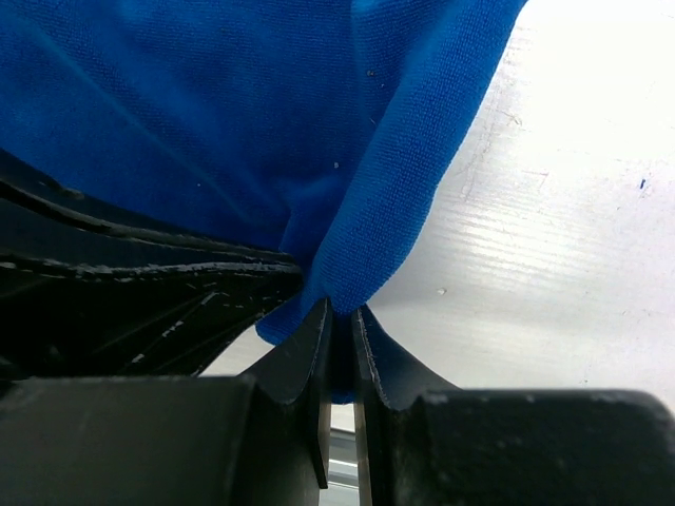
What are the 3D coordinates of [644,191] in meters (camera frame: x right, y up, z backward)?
(0.128, 0.029, -0.176)

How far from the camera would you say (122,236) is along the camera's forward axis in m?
0.11

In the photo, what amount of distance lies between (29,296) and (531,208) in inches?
7.11

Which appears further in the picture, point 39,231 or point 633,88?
point 633,88

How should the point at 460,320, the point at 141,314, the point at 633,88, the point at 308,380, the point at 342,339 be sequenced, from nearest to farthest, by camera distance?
the point at 308,380, the point at 141,314, the point at 342,339, the point at 633,88, the point at 460,320

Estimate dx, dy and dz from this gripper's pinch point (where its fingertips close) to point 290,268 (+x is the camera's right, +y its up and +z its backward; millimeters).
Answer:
(-19, 15, -3)

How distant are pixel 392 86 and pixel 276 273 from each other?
0.08 metres

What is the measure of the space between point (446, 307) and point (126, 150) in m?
0.16

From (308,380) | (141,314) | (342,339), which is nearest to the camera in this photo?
(308,380)

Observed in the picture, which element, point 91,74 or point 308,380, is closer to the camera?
point 308,380

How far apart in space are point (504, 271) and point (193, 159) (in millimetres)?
148

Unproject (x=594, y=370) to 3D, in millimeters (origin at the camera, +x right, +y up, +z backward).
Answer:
(125, -56, -207)

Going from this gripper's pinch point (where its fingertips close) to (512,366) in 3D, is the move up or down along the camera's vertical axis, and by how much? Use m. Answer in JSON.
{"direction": "down", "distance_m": 0.037}

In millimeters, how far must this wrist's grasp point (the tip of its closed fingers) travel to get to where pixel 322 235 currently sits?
38

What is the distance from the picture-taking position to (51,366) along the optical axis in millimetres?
99

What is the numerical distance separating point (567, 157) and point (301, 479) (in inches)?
6.58

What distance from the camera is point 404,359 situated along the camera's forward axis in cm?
9.0

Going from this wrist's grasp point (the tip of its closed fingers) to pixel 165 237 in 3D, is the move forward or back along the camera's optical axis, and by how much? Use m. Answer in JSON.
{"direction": "back", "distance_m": 0.028}

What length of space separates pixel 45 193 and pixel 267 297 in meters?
0.07

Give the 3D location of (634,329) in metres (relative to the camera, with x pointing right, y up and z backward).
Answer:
(0.139, -0.034, -0.197)

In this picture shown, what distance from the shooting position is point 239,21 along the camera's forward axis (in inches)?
6.18

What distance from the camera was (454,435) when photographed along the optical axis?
0.111 feet

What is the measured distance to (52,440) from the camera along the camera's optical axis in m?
0.03

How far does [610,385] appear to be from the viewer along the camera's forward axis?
0.685ft

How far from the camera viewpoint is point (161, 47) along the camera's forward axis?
16.2 cm

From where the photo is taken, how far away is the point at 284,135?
0.563 feet

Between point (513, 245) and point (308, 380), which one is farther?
point (513, 245)
